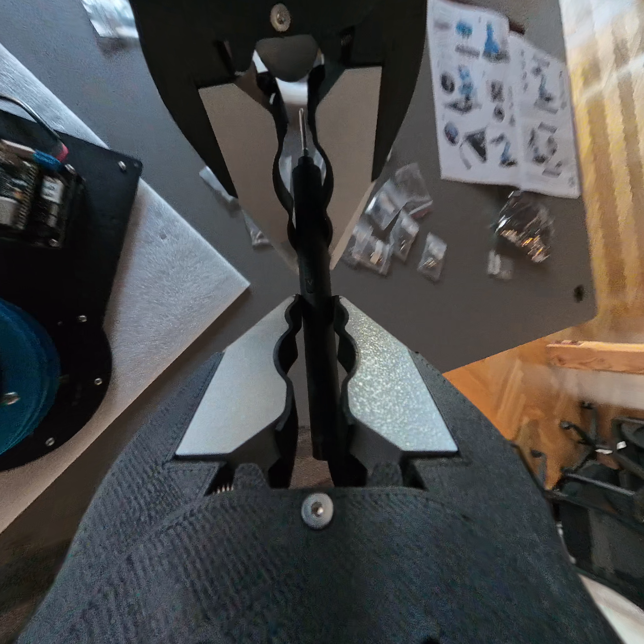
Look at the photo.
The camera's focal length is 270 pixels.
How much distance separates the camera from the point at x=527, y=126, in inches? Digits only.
20.4
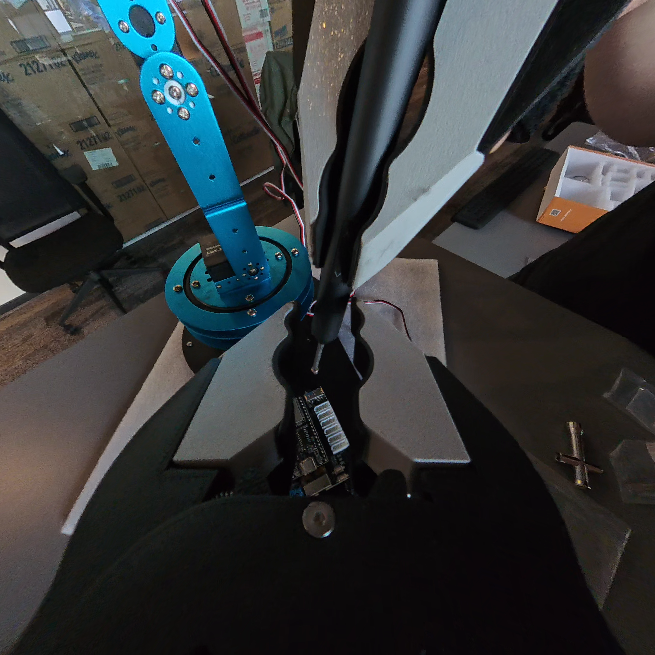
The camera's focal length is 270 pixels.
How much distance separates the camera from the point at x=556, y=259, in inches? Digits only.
14.4
